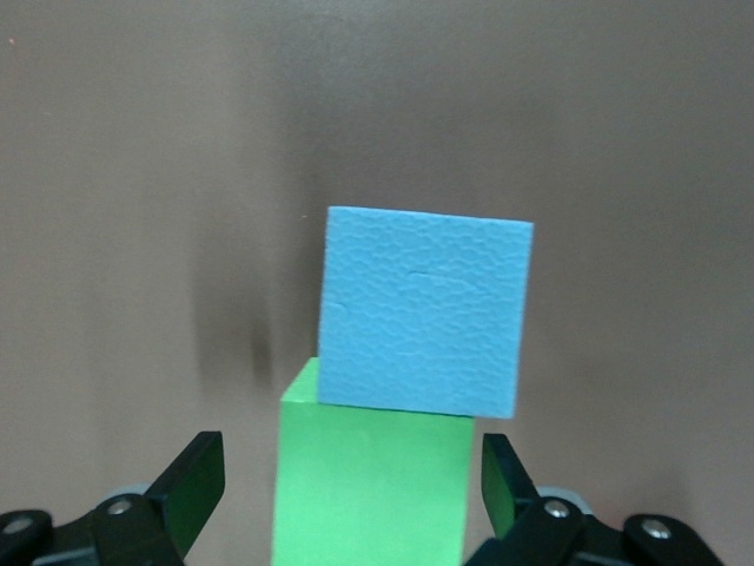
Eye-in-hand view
The light blue block @ (x=425, y=289) is at a depth of 5 inches.
To center on the light blue block @ (x=425, y=289), the arm must translate right.
The gap from the gripper tips to the green block @ (x=370, y=492) is around 1 inch.
Aiming the end effector at the light blue block @ (x=425, y=289) requires, in the camera image, a move up.
